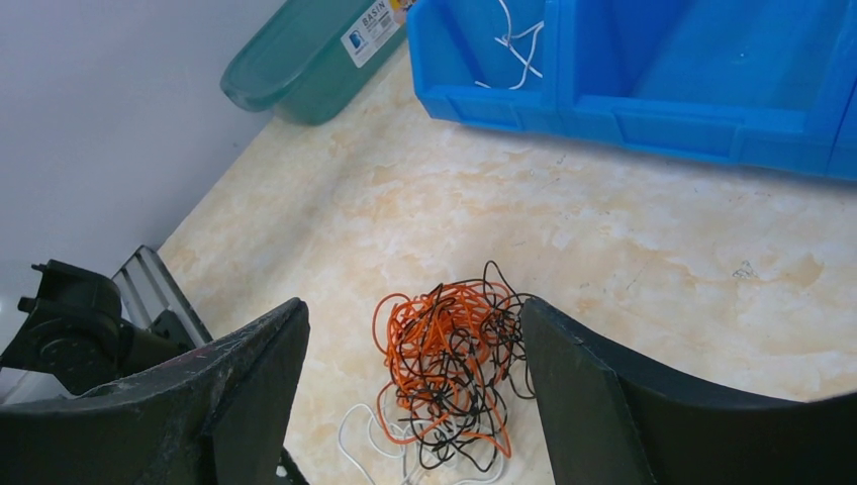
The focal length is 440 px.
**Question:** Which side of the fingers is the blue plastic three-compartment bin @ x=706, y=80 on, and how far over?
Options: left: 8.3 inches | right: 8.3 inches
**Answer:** right: 8.3 inches

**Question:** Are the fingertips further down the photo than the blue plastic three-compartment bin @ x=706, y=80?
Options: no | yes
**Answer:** yes

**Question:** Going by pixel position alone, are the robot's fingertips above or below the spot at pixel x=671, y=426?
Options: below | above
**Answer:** above

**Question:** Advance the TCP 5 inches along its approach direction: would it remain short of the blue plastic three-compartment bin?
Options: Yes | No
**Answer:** Yes

